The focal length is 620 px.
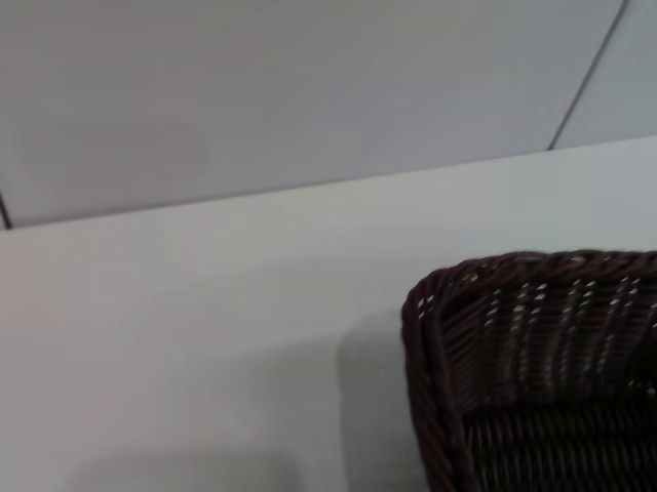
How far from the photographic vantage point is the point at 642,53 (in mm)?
461

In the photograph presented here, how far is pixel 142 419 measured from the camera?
0.32 m

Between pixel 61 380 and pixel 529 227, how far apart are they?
0.32 metres

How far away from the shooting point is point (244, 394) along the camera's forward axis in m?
0.34

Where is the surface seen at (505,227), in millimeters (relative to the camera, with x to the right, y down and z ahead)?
(129, -15, 440)

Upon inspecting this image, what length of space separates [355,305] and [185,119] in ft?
0.48

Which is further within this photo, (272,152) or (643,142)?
(643,142)

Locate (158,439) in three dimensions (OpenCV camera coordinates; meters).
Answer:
(-0.082, 0.096, 0.317)

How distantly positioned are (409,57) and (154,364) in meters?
0.23

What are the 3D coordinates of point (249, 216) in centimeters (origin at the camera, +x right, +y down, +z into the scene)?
(-4.8, -2.1, 41.7)

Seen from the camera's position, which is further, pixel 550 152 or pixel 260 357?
pixel 550 152

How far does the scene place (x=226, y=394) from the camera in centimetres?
33.6

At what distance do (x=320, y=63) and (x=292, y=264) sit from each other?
4.86 inches

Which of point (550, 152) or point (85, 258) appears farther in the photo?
point (550, 152)

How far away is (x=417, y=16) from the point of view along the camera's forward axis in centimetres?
35.4

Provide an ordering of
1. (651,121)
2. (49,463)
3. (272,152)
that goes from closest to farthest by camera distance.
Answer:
(49,463)
(272,152)
(651,121)

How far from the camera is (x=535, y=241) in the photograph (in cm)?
43.4

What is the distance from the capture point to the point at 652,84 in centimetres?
49.6

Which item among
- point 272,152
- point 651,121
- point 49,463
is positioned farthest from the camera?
point 651,121

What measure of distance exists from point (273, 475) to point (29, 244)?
206mm

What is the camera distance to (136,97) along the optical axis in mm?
333

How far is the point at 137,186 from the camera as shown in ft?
1.26

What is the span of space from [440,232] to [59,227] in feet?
0.81
